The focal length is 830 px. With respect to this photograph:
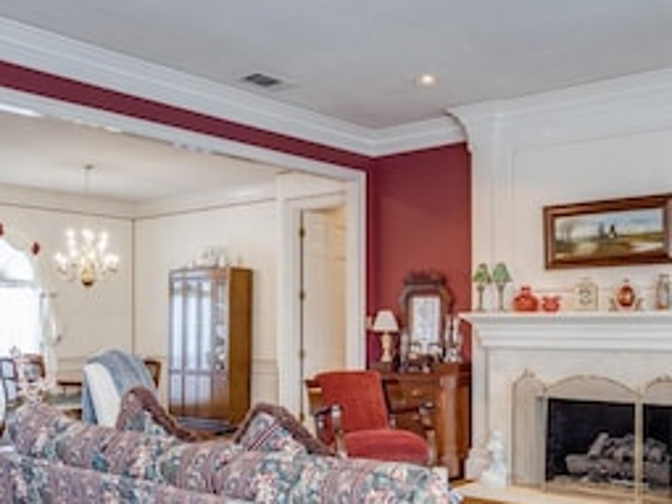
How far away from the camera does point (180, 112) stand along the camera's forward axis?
583cm

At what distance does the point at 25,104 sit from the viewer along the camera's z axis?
16.2 ft

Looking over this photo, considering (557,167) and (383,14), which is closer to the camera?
(383,14)

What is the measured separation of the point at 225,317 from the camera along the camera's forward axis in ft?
31.3

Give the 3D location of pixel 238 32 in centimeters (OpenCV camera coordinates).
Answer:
(-56, -125, 491)

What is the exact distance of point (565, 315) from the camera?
19.3ft

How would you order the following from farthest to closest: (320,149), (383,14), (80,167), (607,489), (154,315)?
(154,315)
(80,167)
(320,149)
(607,489)
(383,14)

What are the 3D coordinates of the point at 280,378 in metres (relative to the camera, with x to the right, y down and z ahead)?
(-0.57, 1.32, 8.55)

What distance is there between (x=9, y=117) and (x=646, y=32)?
4.70 m

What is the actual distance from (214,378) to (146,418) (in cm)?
669

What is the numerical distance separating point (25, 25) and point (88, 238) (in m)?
3.85

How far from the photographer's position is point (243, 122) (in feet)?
20.6

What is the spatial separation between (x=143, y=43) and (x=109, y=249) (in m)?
6.05

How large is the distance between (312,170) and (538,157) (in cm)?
185

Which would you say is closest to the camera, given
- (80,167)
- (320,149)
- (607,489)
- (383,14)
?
(383,14)

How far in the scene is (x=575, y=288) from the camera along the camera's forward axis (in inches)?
241

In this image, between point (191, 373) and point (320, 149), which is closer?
point (320, 149)

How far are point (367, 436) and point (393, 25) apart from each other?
253 centimetres

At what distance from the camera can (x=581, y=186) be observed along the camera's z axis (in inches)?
241

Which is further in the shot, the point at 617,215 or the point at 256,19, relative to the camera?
the point at 617,215

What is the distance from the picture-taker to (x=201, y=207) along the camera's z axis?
409 inches

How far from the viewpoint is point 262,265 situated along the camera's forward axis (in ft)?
32.1

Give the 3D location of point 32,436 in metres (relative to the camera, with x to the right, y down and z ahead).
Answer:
(-1.13, 0.69, 3.08)
